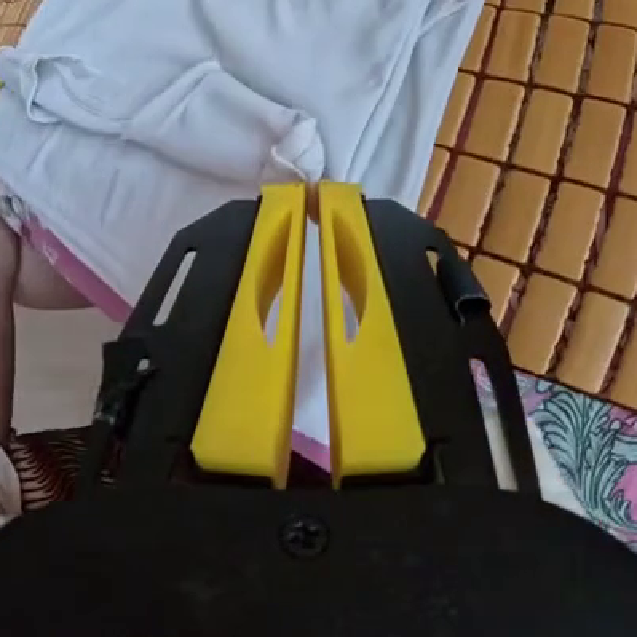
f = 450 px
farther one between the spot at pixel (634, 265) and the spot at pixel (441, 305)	The spot at pixel (634, 265)
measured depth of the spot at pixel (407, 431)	3 inches
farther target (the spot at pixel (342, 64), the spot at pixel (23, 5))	The spot at pixel (23, 5)
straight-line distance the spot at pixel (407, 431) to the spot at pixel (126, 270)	9 inches
